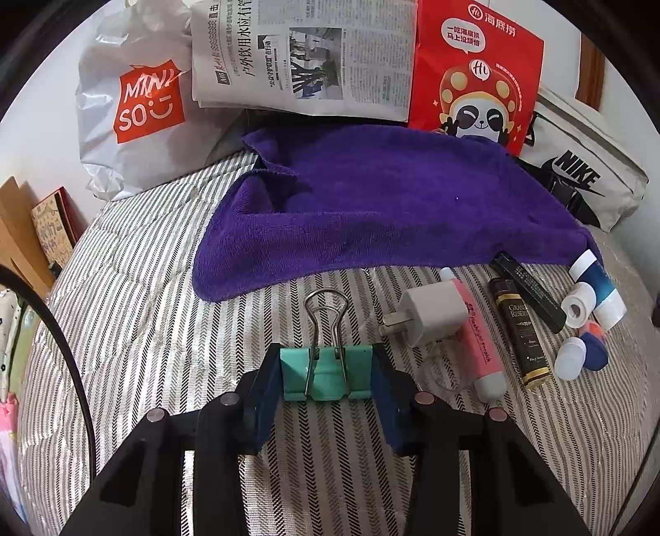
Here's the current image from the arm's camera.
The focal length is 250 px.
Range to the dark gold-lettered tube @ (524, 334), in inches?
5 inches.

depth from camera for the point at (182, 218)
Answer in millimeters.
204 millimeters.

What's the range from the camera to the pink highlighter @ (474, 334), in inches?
5 inches.

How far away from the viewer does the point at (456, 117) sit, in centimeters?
26 centimeters.

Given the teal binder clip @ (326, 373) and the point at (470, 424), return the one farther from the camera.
The teal binder clip @ (326, 373).

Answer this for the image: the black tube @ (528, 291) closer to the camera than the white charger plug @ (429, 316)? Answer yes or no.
No.

